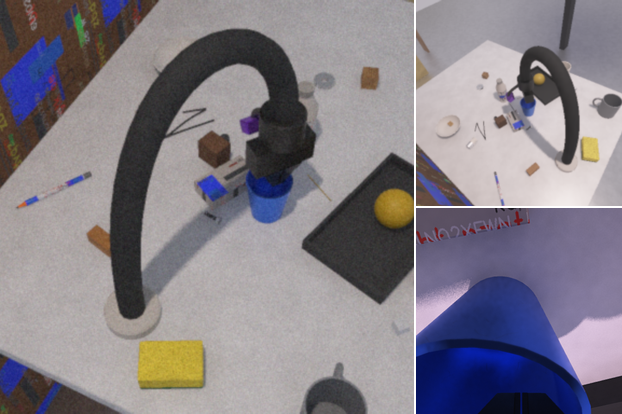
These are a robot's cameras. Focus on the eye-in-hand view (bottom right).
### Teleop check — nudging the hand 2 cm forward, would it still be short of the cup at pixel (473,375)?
yes

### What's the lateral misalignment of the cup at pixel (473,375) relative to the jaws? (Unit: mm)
left by 31

